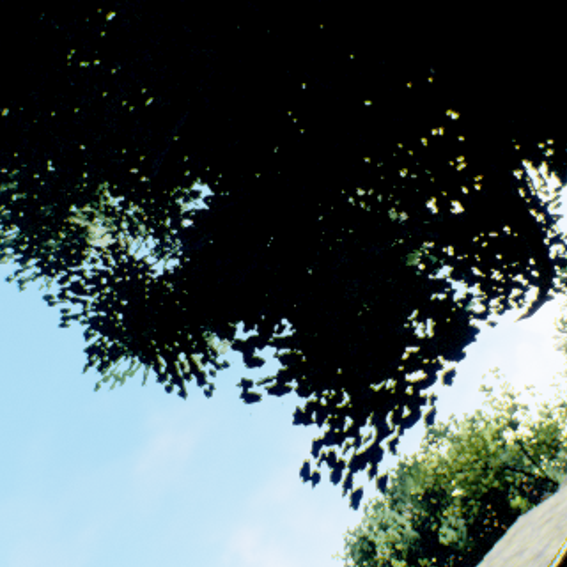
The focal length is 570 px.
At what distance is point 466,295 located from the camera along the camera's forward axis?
15.5 meters

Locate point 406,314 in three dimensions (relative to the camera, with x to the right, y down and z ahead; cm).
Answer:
(271, 65, 1243)

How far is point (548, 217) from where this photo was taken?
1540 cm

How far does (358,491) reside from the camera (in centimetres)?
1288

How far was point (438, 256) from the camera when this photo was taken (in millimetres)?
13418

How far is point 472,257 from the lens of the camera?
45.6 ft

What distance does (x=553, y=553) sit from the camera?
58.6ft

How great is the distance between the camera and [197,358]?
2195 centimetres

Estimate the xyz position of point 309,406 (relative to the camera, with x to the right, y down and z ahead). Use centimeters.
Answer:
(73, 336, 1579)

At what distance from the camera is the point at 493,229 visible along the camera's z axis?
41.9 feet

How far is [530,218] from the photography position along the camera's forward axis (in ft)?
39.0

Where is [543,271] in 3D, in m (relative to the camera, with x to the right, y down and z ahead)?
(5.46, -0.27, 11.85)
